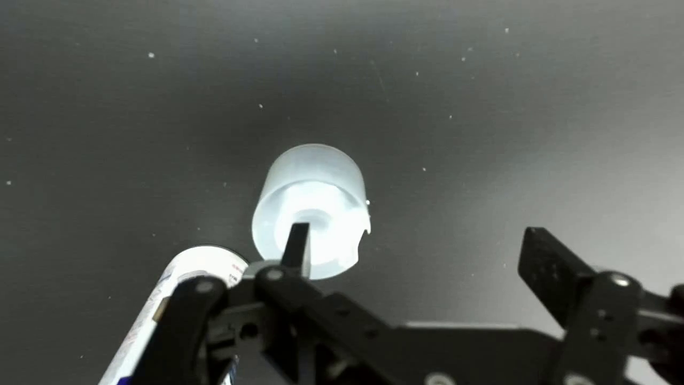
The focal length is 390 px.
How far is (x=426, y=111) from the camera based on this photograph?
0.724 ft

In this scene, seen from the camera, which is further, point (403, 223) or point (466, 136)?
point (403, 223)

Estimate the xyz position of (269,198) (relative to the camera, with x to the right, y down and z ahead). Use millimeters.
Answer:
(-37, 2, 191)

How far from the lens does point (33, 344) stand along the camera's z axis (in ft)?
0.952

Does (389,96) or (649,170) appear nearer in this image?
(389,96)

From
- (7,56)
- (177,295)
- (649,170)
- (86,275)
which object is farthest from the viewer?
(86,275)

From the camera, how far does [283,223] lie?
19.3 cm

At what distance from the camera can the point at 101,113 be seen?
0.704 ft

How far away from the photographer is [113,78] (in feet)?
0.678

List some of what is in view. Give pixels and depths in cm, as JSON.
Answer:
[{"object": "lid", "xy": [315, 166], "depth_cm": 20.3}]

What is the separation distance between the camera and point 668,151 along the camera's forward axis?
0.238 meters

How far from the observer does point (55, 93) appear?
8.22 inches

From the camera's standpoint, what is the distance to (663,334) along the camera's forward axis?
0.112 m

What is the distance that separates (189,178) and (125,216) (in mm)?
50

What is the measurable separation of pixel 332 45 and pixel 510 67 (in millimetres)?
96

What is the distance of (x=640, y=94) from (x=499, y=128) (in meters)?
0.080

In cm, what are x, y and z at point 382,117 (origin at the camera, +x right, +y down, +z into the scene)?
(2.2, -4.4, 22.1)
